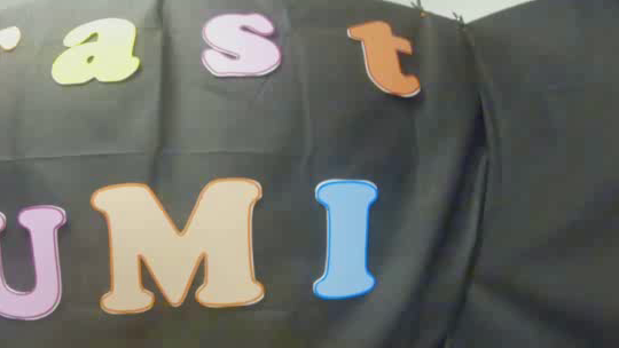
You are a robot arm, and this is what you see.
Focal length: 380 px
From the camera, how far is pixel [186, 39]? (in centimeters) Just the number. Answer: 85.4
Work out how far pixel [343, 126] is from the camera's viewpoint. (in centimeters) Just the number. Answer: 93.3
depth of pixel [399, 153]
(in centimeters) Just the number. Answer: 98.2
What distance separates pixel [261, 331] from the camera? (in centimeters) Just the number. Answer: 75.3
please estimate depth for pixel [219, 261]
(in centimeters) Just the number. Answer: 74.6
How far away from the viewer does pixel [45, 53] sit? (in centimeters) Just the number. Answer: 73.2
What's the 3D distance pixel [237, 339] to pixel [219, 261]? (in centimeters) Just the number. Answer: 21.0
